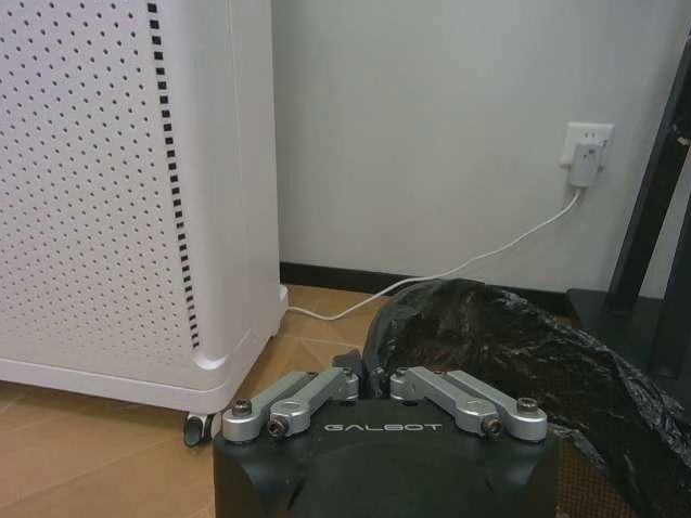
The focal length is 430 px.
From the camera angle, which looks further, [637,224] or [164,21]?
[637,224]

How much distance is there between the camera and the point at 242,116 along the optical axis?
57.1cm

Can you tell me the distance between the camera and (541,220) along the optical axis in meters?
0.92

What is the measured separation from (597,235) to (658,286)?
176 mm

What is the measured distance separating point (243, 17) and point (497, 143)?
563 mm

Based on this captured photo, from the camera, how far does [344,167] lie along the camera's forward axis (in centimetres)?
97.3

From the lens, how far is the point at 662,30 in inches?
29.77

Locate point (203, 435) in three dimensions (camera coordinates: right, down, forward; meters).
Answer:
(-0.200, 0.248, 0.595)

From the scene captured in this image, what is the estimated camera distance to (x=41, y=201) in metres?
0.51

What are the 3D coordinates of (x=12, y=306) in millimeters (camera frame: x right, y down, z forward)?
(-461, 65, 587)

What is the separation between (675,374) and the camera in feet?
2.15

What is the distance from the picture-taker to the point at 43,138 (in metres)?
0.48

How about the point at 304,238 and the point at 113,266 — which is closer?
the point at 113,266

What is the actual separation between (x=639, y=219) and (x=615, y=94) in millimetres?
245

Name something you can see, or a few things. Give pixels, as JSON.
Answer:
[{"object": "black liner", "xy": [510, 345]}]

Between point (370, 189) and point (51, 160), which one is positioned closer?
point (51, 160)

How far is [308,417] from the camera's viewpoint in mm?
156

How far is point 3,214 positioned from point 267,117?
1.220 ft
